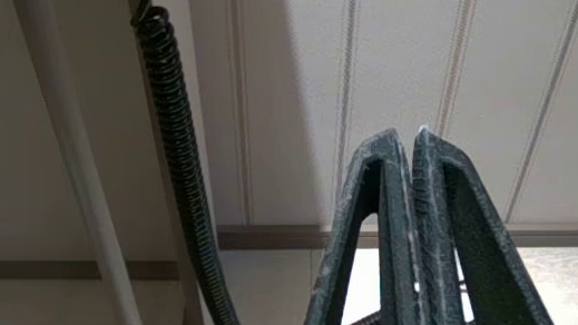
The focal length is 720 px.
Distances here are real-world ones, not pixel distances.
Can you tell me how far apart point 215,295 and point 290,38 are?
0.292m

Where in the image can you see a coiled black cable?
[177, 141]

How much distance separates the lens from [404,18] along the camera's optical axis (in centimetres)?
77.9

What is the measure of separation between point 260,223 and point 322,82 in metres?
0.294

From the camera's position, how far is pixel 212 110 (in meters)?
0.900

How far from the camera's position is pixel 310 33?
801 mm

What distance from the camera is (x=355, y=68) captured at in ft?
2.740

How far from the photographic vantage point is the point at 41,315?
3.386 feet

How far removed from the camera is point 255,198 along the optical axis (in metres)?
1.024

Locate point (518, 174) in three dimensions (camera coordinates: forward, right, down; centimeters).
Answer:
(96.4, 31.6, 1.5)

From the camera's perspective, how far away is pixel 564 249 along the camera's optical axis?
3.453 ft

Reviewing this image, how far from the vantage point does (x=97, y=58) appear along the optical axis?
790mm

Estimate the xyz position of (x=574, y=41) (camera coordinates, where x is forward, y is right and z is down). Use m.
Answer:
(0.792, 0.324, -0.137)

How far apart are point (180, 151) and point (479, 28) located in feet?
1.251

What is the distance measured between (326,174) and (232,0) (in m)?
0.301
